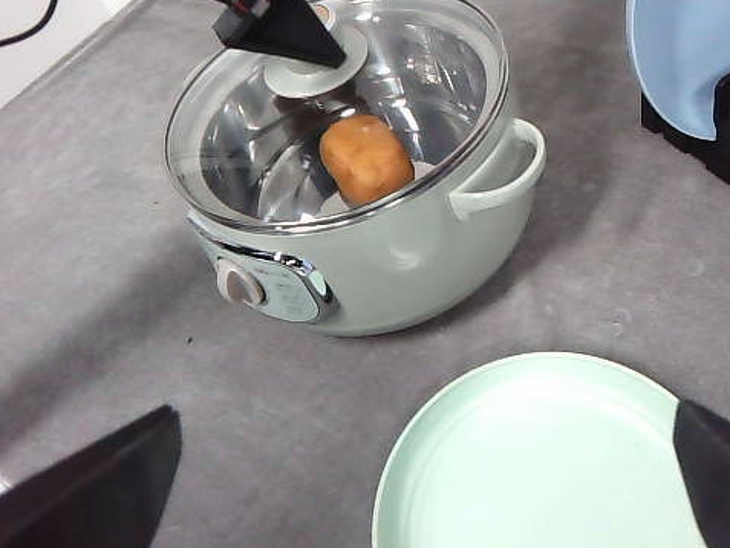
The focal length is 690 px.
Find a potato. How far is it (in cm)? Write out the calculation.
Position in the image: (366, 158)
Opposite edges: (329, 176), (397, 136)
Span in pixels = √((397 − 329)² + (176 − 136)²) = 79 px
Physical span ≈ 5.9 cm
Depth = focal length × physical span ÷ span in pixels = 690 × 5.9 ÷ 79 = 51.5 cm
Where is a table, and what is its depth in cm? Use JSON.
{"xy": [107, 291], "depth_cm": 60.2}
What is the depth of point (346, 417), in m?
0.473
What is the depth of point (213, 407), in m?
0.502
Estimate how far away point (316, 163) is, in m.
0.551
